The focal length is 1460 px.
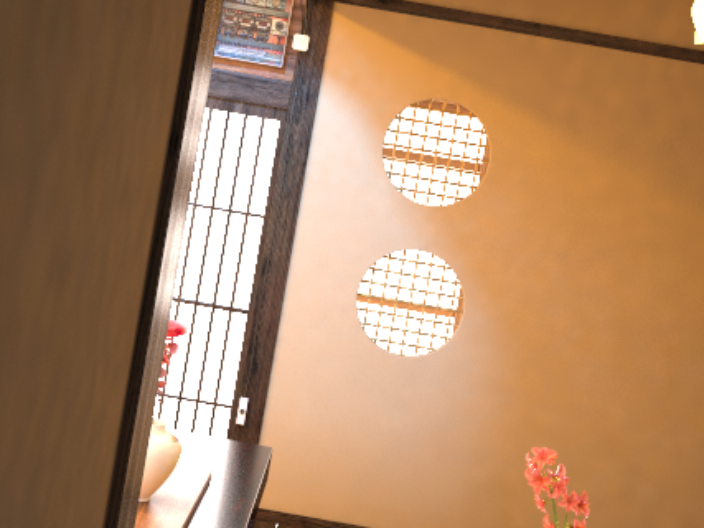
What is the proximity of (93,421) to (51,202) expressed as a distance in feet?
1.49

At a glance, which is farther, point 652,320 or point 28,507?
point 652,320

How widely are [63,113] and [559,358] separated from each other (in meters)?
4.76

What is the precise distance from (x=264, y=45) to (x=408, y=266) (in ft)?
35.8

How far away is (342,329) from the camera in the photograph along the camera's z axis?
572 cm

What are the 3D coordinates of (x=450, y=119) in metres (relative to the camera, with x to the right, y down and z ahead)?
(1.12, -1.64, 16.55)

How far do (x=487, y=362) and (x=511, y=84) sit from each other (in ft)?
3.55

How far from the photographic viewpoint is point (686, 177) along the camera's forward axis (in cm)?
570

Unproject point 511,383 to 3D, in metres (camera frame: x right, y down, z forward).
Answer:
(0.62, 0.47, 5.73)

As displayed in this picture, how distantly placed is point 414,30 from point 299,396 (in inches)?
59.0

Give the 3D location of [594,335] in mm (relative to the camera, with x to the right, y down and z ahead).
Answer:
(944, 279, 5725)

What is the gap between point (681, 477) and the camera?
5749mm

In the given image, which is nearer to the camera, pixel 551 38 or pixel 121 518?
pixel 121 518

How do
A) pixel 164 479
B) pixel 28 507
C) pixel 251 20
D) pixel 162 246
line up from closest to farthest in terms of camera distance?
pixel 28 507
pixel 162 246
pixel 164 479
pixel 251 20

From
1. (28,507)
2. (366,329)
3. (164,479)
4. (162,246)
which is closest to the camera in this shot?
(28,507)

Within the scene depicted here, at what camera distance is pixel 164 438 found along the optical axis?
3.09 m

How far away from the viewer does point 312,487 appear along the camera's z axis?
5.76m

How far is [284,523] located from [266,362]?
2.10 feet

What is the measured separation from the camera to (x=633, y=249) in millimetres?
5708

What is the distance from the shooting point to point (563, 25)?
567 cm

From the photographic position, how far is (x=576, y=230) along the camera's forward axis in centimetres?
571

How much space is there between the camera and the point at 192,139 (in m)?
1.83

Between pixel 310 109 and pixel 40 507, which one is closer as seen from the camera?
pixel 40 507
